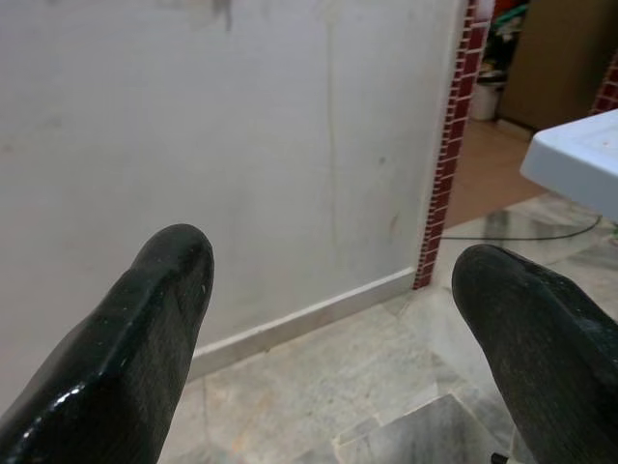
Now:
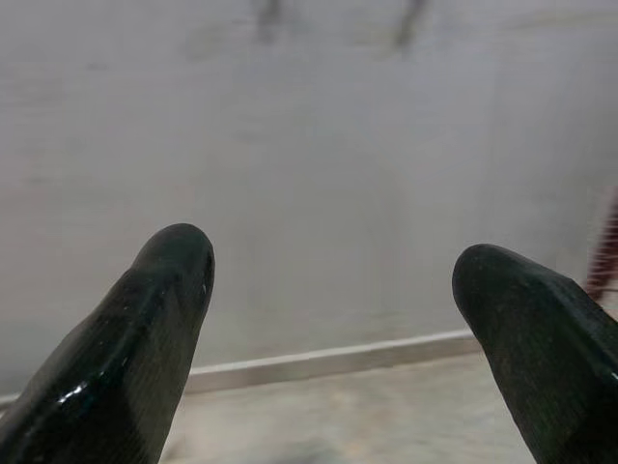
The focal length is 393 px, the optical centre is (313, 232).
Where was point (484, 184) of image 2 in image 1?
[326, 153]
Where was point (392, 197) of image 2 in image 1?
[238, 178]
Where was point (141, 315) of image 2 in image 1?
on the gripper
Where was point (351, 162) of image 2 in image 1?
[185, 145]
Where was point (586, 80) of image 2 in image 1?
[400, 47]
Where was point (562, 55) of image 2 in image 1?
[376, 23]
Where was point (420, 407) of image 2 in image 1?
[302, 381]
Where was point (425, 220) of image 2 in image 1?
[276, 197]
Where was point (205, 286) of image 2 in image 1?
on the gripper
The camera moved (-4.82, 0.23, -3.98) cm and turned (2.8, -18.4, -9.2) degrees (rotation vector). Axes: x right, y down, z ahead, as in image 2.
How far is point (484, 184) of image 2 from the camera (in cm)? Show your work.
In image 1: (326, 153)
Lens distortion: small
Without the rotation = (326, 153) rotated by (-2.8, 18.4, 9.2) degrees = (469, 182)
Disparity in x = 469 - 484 = -15 px
Pixels from centre = 469 - 313 = 156 px
Depth = (focal length * move right - pixels from centre * move ahead) / disparity = (393 * (-4.82) - 156 * (-3.98)) / (-15) = (-1894.26 - (-620.88)) / (-15) = -1273.38 / (-15) = 84.9 cm
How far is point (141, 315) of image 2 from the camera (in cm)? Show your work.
In image 1: it moves with the camera, so can't triangulate
Depth ~ 6.3 cm
